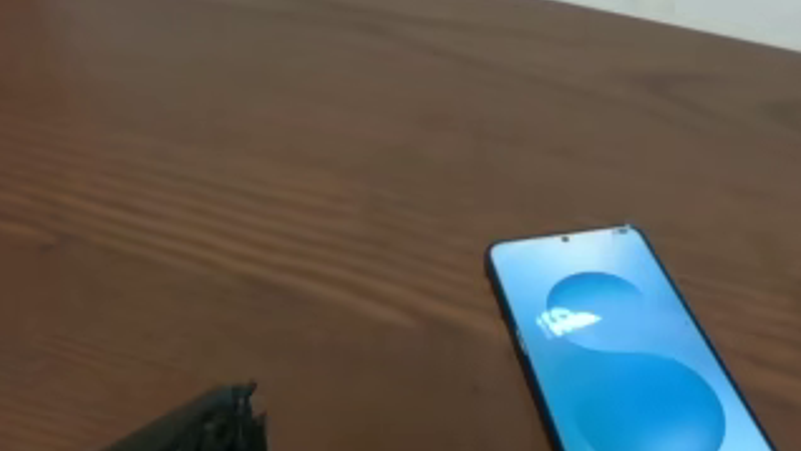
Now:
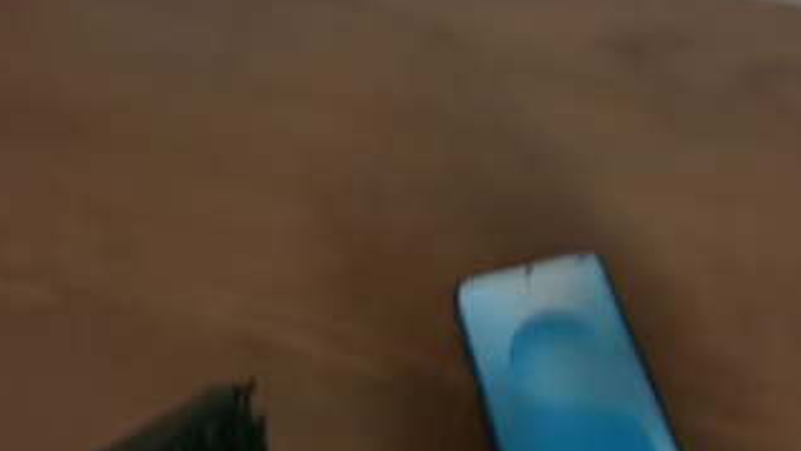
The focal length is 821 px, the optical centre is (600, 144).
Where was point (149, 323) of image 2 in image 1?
[153, 266]
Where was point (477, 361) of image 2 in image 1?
[511, 309]
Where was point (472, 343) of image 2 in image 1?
[505, 294]
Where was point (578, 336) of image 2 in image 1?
[622, 292]
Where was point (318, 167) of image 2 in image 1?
[343, 152]
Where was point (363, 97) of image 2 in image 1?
[390, 103]
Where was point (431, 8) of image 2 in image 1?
[458, 45]
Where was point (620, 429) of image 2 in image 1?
[675, 376]
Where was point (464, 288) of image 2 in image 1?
[495, 250]
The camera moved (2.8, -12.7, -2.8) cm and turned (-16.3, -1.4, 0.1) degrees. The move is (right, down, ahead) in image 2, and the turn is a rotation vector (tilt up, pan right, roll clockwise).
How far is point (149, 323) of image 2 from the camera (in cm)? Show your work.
Match in image 1: (153, 266)
Lens distortion: small
With the camera's turn undone = (153, 266) rotated by (16.3, 1.4, -0.1) degrees = (179, 32)
Disparity in y = 32 − 323 = -291 px
Pixels from centre = 32 − 144 = -112 px
Depth = (focal length × move down − pixels from centre × move ahead) / disparity = (821 × (-12.7) − (-112) × (-2.8)) / (-291) = (-10426.7 − 313.6) / (-291) = -10740.3 / (-291) = 36.9 cm
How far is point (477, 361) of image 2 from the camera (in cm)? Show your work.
Match in image 1: (511, 309)
Lens distortion: small
With the camera's turn undone = (511, 309) rotated by (16.3, 1.4, -0.1) degrees = (533, 73)
Disparity in y = 73 − 361 = -288 px
Pixels from centre = 73 − 144 = -71 px
Depth = (focal length × move down − pixels from centre × move ahead) / disparity = (821 × (-12.7) − (-71) × (-2.8)) / (-288) = (-10426.7 − 198.8) / (-288) = -10625.5 / (-288) = 36.9 cm
